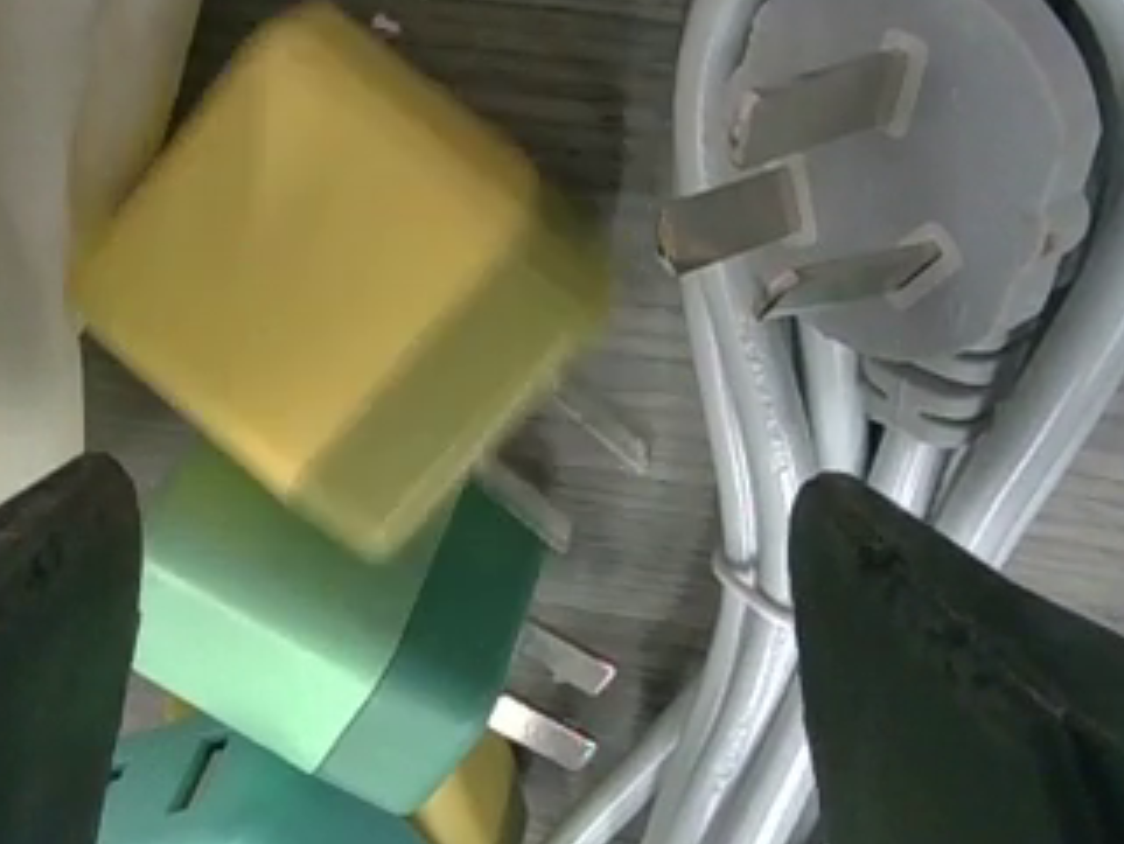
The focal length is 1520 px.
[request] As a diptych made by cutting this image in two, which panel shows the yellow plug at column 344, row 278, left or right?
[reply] left
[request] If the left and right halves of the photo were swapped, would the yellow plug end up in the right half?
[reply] yes
